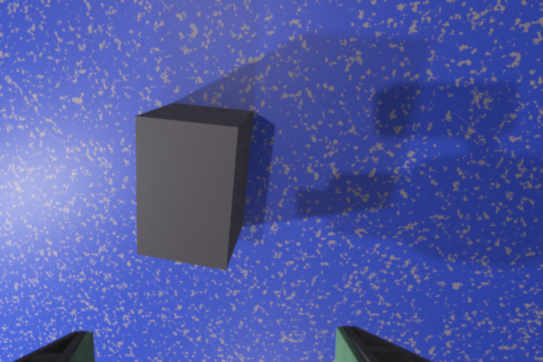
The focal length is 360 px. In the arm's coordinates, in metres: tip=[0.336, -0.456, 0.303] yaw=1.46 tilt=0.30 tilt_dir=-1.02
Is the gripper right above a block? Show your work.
Block: at (191, 182)
Where the gripper would land: (275, 153)
Offset right in the image: about -0.047 m
Offset up in the image: about -0.003 m
Image right, in the arm's axes = (cos(yaw), sin(yaw)) = (cos(1.46), sin(1.46)) = (0.111, 0.994)
Image up, in the arm's axes = (-sin(yaw), cos(yaw)) = (-0.994, 0.111)
Move = offset right * image right + offset up * image up = -0.047 * (0.111, 0.994) + (-0.003) * (-0.994, 0.111) = (-0.002, -0.047) m
New position = tip + move = (0.336, -0.456) + (-0.002, -0.047) = (0.334, -0.503) m
Length of the move = sqrt((-0.002)^2 + (-0.047)^2) = 0.047 m
Lined up (within 0.02 m)? 0.047 >= 0.02, so no
